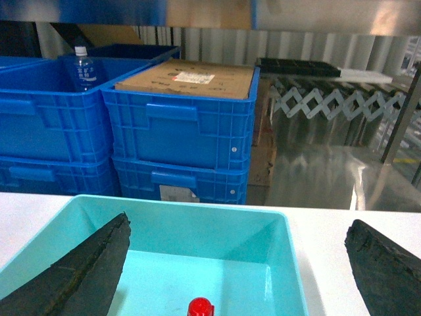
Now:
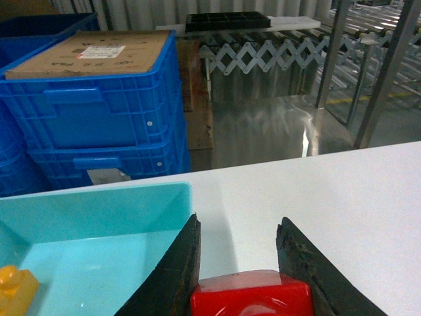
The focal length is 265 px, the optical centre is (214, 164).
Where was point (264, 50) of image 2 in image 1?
[331, 98]
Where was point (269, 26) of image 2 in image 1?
[338, 76]
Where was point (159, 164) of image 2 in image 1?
[232, 192]
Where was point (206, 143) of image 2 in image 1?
[264, 180]
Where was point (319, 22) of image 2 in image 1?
[390, 79]
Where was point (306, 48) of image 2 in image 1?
[375, 101]
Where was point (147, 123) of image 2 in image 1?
[232, 149]
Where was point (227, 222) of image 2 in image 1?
[310, 267]
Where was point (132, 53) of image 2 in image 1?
[223, 82]
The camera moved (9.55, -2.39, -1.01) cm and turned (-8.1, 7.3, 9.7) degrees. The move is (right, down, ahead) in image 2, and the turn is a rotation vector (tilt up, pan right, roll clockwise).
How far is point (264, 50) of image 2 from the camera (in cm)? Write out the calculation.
Match in image 1: (331, 98)
Lens distortion: small
Without the rotation = (331, 98) rotated by (8.1, -7.3, -9.7) degrees = (282, 44)
Disparity in x = 282 - 264 = 18 px
Pixels from centre = 282 - 214 = 68 px
Depth = (focal length * move right - pixels from centre * move ahead) / disparity = (265 * 9.55 - 68 * (-1.01)) / 18 = (2530.75 - (-68.68)) / 18 = 2599.43 / 18 = 144.4 cm
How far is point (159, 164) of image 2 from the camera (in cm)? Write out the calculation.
Match in image 1: (232, 192)
Lens distortion: small
Without the rotation = (232, 192) rotated by (8.1, -7.3, -9.7) degrees = (200, 154)
Disparity in x = 200 - 159 = 41 px
Pixels from centre = 200 - 214 = -14 px
Depth = (focal length * move right - pixels from centre * move ahead) / disparity = (265 * 9.55 - (-14) * (-1.01)) / 41 = (2530.75 - 14.14) / 41 = 2516.61 / 41 = 61.4 cm
